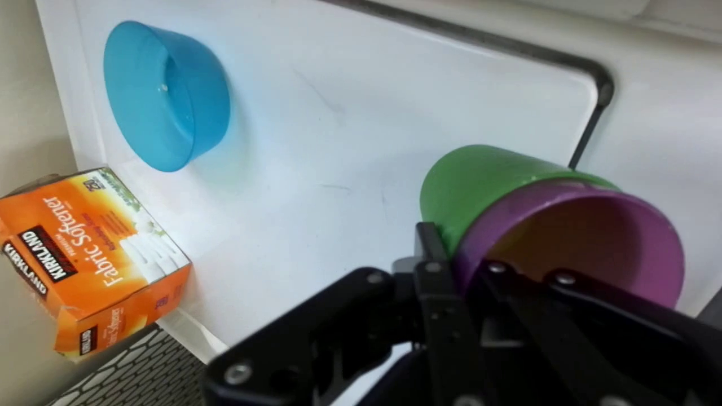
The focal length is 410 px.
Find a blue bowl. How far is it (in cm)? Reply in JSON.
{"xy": [166, 88], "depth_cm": 38.7}
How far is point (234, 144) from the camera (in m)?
0.36
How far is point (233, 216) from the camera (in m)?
0.40
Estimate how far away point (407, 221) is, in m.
0.28
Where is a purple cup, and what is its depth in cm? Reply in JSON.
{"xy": [582, 227], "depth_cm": 17.6}
